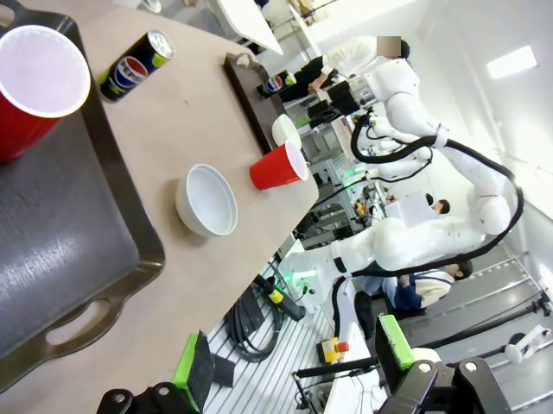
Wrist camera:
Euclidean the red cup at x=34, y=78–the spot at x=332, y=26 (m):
4.296
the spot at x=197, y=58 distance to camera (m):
0.664
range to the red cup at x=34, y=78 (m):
0.217
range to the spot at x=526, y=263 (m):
3.014
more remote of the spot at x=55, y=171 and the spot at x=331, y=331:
spot at x=331, y=331
